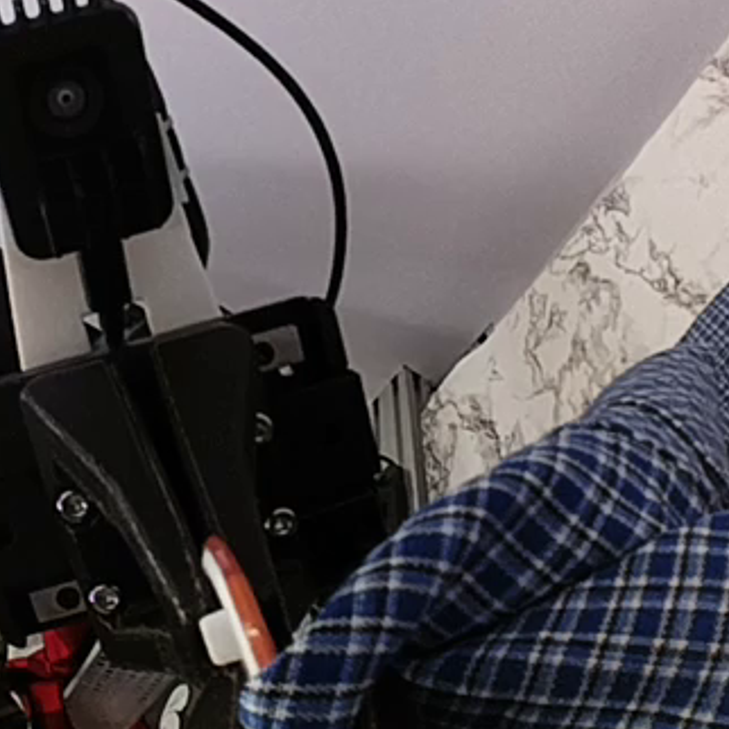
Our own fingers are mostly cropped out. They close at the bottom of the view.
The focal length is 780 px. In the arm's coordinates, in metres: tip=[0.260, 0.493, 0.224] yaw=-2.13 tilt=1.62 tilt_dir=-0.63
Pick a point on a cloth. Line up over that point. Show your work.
Cloth: at (673, 644)
Where the gripper would land: (288, 705)
Gap right in the picture ≈ 0.033 m
Gap up in the picture ≈ 0.000 m
Picture right, in the arm's axes = (cos(yaw), sin(yaw)) = (cos(-2.13), sin(-2.13)) = (-0.531, -0.848)
Picture up, in the arm's axes = (-sin(yaw), cos(yaw)) = (0.848, -0.531)
Move = gap right * picture right + gap up * picture up = 0.033 * (-0.531, -0.848) + 0.000 * (0.848, -0.531) = (-0.018, -0.028) m
Target = tip + move = (0.260, 0.493) + (-0.018, -0.028) = (0.242, 0.465) m
Distance to move = sqrt((-0.018)^2 + (-0.028)^2) = 0.033 m
Lined up already (within 0.02 m)? 0.033 >= 0.02, so no
